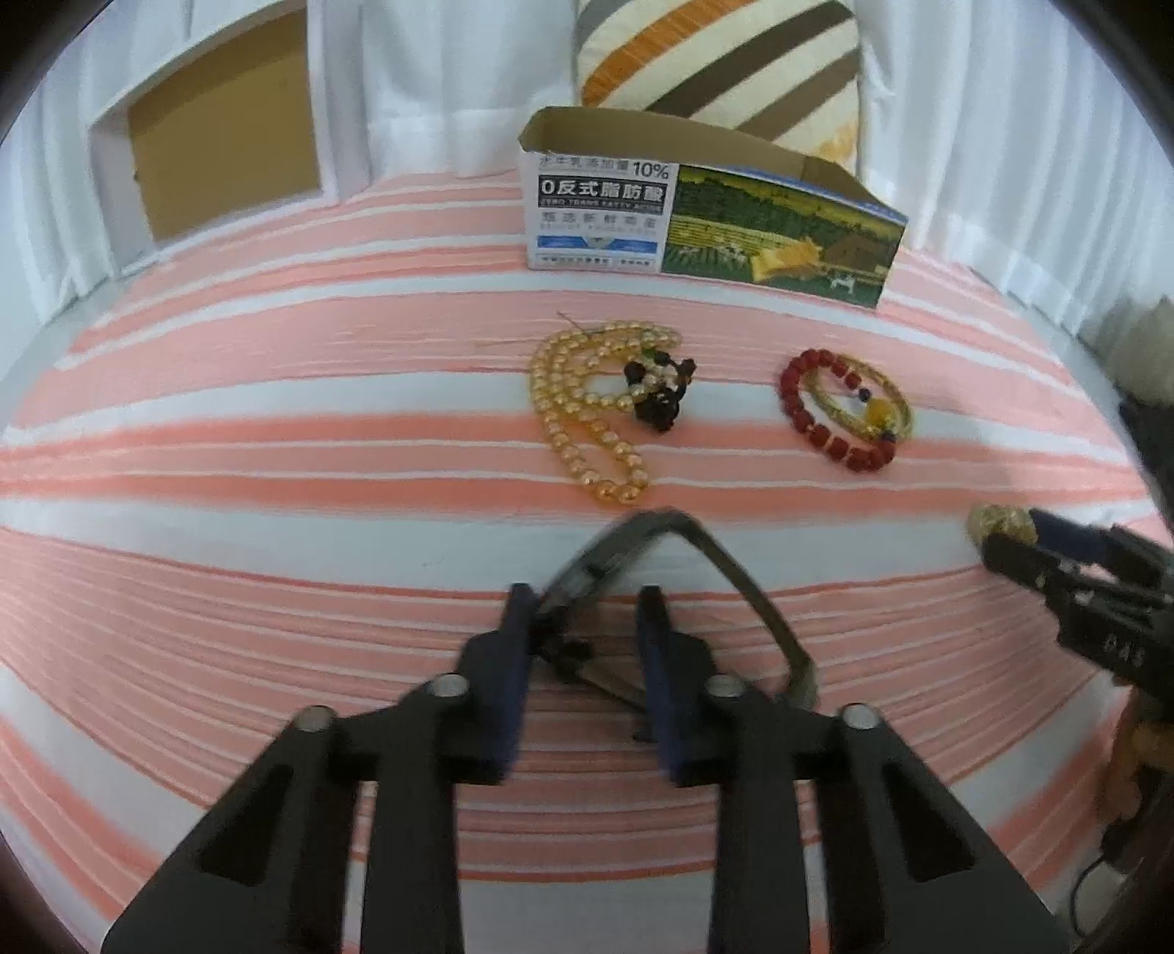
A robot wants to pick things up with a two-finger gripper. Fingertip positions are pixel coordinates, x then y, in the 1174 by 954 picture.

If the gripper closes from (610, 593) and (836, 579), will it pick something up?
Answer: No

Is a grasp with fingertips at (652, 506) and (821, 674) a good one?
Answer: Yes

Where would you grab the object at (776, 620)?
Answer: [[646, 511], [806, 646]]

